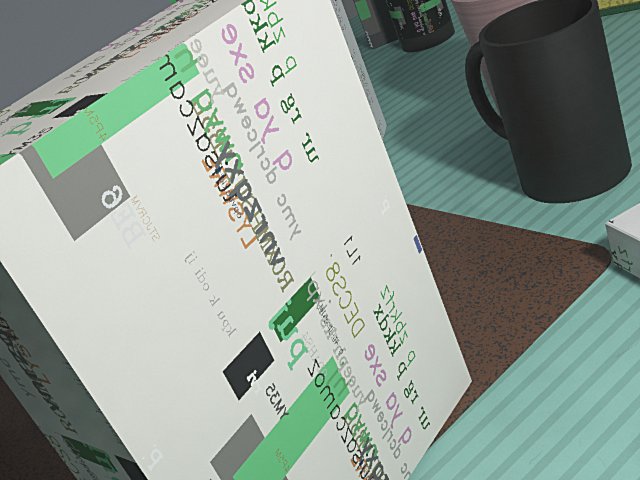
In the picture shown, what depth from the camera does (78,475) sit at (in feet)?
0.96

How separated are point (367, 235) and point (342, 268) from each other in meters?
0.02

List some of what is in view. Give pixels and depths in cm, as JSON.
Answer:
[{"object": "mug", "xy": [553, 98], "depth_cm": 45.7}]

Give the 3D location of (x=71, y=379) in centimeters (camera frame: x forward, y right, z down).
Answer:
(23.3, -7.1, 4.0)

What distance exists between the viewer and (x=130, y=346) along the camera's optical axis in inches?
9.49

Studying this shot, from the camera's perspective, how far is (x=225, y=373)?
0.27 metres

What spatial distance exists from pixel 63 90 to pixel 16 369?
9.0 cm

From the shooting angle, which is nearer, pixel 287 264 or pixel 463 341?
pixel 287 264

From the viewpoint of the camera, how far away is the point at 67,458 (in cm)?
28.6

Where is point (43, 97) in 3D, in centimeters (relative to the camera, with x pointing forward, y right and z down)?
(26.0, -8.8, -4.6)

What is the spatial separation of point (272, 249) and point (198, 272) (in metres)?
0.03

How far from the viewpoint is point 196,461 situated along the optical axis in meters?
0.26

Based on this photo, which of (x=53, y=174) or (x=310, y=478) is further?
(x=310, y=478)

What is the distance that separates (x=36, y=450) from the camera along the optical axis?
478mm

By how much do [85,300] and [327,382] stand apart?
11.2 centimetres

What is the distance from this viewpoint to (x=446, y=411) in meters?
0.37

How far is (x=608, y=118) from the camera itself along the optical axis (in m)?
0.47

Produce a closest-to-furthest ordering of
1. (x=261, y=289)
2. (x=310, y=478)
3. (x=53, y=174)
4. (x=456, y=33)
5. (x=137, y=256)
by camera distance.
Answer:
(x=53, y=174), (x=137, y=256), (x=261, y=289), (x=310, y=478), (x=456, y=33)
